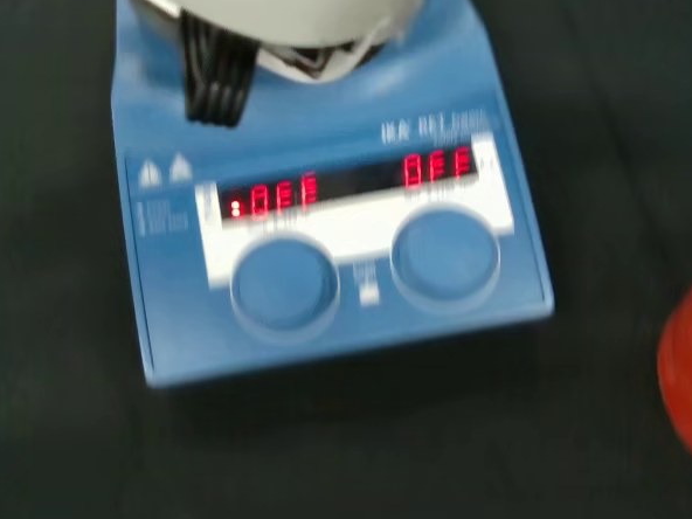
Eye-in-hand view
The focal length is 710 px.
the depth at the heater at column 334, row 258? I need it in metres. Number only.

0.277

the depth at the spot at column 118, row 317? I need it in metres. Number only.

0.301

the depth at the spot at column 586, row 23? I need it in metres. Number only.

0.375

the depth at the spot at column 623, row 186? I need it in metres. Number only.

0.320

